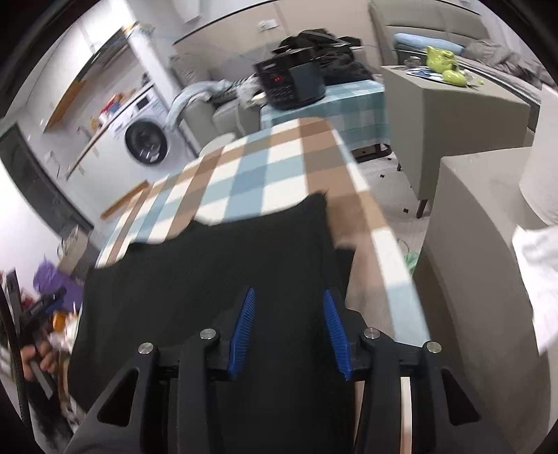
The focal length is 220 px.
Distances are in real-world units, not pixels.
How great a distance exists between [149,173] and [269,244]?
274.9 cm

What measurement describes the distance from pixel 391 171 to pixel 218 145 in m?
1.313

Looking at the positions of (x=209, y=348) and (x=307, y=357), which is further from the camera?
(x=307, y=357)

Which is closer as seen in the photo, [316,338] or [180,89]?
[316,338]

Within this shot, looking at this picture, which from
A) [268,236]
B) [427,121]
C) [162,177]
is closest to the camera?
[268,236]

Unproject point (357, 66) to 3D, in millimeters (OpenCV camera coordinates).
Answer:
(448, -1111, 960)

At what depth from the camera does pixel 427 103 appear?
395 mm

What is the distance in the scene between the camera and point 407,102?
20.51 inches

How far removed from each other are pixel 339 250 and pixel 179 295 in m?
0.218

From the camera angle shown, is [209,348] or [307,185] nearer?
[209,348]

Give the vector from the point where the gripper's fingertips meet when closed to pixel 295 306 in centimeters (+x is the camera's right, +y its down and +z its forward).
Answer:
(0.7, 2.6, 7.3)

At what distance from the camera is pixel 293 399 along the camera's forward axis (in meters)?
0.147

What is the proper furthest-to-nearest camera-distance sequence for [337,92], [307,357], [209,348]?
[337,92] → [307,357] → [209,348]

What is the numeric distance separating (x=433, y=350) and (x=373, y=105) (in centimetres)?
111.7

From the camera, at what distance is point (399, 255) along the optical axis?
213 mm

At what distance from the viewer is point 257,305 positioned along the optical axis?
0.217m

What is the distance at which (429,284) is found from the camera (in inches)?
13.03

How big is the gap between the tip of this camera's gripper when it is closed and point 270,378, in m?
0.096

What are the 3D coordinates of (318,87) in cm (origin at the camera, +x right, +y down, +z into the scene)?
(15.2, -75.6, 83.5)

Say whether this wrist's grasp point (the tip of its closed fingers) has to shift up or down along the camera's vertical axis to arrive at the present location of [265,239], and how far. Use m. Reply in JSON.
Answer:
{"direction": "up", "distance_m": 0.040}

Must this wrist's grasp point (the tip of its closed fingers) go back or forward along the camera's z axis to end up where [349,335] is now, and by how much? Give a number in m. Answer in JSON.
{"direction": "back", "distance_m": 0.045}

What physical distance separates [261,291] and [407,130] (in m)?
0.768

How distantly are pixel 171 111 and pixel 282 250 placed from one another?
1.964 m

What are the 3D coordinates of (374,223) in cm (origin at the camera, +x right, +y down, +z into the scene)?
(10.8, -2.3, 25.0)

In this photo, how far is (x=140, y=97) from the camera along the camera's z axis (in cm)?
147.8

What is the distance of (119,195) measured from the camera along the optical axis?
2.441 meters

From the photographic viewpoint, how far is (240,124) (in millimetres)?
1641
